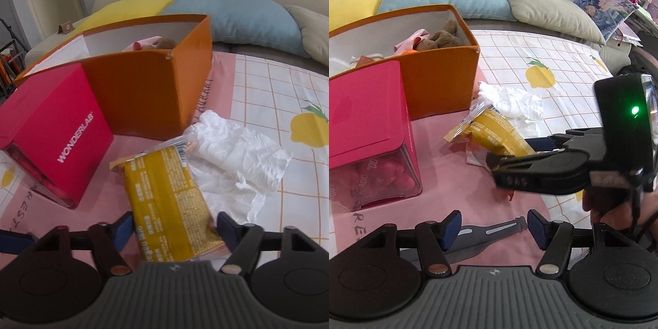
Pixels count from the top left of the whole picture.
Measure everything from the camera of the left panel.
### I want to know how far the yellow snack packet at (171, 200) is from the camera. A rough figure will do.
The range from the camera to the yellow snack packet at (171, 200) is 14 centimeters.

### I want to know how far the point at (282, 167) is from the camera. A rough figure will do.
The range from the camera to the point at (282, 167) is 16 centimeters.

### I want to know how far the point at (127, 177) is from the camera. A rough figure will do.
The range from the camera to the point at (127, 177) is 15 centimeters.

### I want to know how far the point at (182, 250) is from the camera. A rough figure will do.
The range from the camera to the point at (182, 250) is 12 centimeters.

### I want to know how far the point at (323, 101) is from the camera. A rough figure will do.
The range from the camera to the point at (323, 101) is 24 centimeters.

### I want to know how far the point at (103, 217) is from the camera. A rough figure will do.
The range from the camera to the point at (103, 217) is 19 centimeters.

